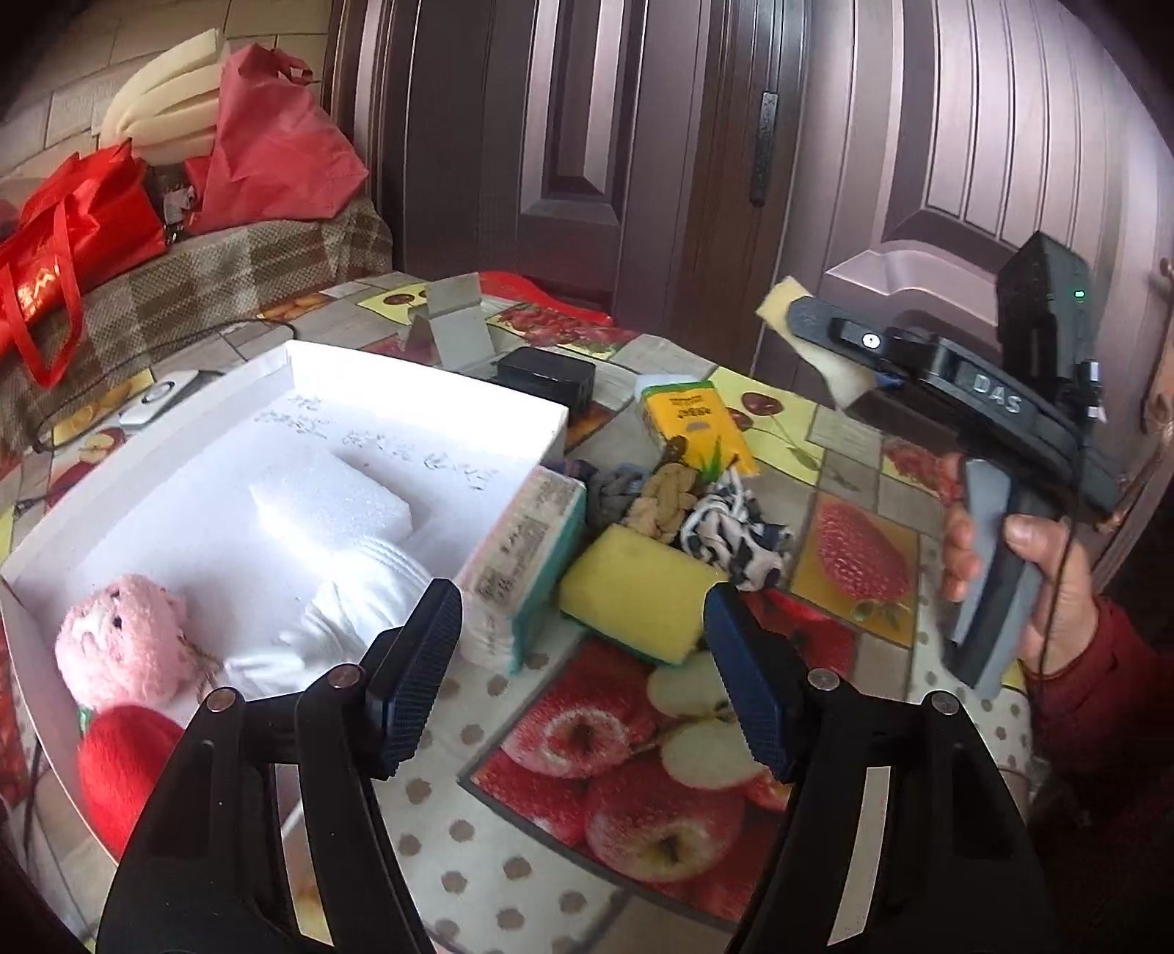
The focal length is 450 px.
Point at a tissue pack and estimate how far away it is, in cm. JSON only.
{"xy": [522, 558], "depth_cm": 16.4}
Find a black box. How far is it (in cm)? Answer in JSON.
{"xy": [547, 375], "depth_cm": 30.1}
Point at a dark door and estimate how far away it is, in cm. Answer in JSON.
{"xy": [661, 147], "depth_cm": 51.2}
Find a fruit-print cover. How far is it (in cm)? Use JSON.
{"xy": [661, 793], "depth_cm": 13.2}
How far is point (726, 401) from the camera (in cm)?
36.0
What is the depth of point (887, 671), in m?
0.170
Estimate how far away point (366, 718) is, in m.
0.066
